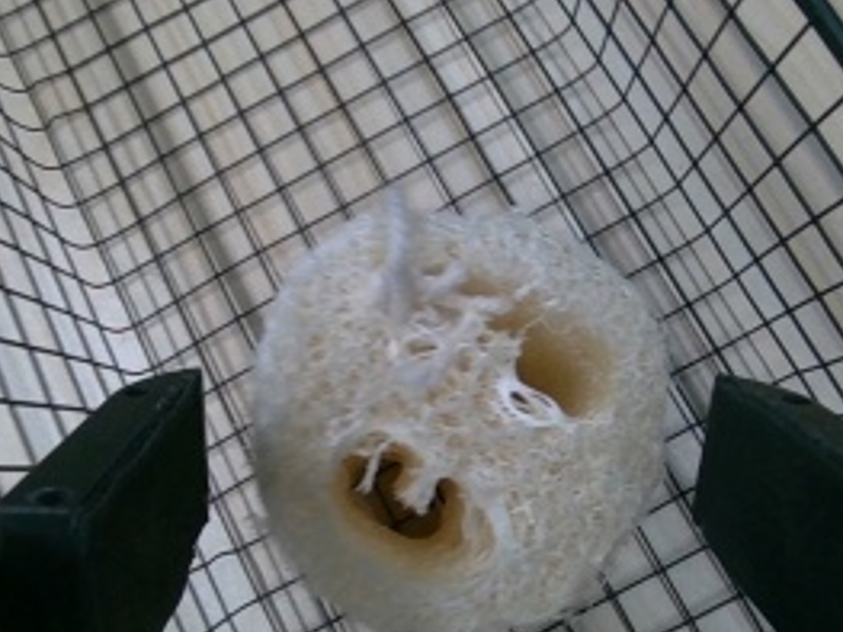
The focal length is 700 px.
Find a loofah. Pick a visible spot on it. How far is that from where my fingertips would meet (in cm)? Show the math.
Where the fingertips would meet: at (438, 399), depth ≈ 11.2 cm
Loofah: at (463, 370), depth ≈ 9.5 cm
Ahead = object depth - fingertip depth = 9.5 - 11.2 = -1.7 cm
Right of the fingertips ≈ 0.2 cm
Down from the fingertips ≈ -0.5 cm
Total distance = √(ahead² + right² + down²) = √((-1.7)² + 0.2² + (-0.5)²) = 1.8 cm
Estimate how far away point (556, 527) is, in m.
0.10
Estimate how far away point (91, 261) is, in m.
0.19
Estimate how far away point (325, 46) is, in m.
0.20
